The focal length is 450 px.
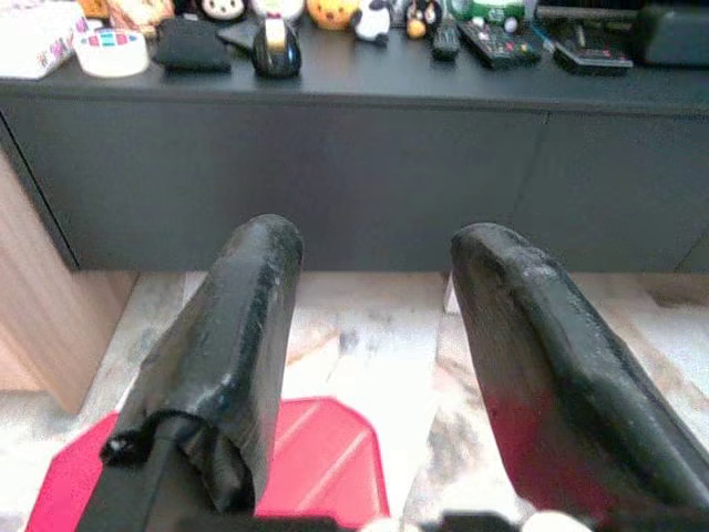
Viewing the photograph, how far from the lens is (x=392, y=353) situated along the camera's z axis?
3.268 feet

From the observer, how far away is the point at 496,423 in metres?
0.078

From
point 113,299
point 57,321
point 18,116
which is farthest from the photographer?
point 113,299

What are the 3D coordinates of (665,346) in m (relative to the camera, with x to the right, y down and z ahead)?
(0.743, 0.216, 1.058)

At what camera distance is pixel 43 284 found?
74.9 centimetres

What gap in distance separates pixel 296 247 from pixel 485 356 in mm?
43

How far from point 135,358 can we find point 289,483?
2.405ft

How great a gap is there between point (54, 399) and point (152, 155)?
1.582 feet

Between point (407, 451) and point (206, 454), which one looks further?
point (407, 451)

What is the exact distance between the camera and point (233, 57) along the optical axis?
70.2 cm

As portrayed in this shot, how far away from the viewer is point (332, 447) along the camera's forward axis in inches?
14.92

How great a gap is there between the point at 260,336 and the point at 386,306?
1.048 metres

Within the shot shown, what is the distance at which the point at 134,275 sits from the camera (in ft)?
3.567

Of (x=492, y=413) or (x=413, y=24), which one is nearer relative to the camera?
(x=492, y=413)

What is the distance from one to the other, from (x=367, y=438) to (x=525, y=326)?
35.7cm

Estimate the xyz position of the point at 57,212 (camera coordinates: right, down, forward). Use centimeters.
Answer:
(-48.0, -7.0, 73.3)

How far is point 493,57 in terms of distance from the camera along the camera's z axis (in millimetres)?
738

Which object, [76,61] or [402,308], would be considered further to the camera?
[402,308]

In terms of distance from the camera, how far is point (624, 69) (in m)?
0.753

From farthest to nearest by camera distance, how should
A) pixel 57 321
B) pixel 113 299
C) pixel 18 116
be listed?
pixel 113 299, pixel 57 321, pixel 18 116

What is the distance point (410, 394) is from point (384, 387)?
0.054 meters

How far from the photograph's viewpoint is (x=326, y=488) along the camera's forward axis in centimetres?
35.2

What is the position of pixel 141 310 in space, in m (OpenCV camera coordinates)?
(-0.495, 0.130, 1.056)
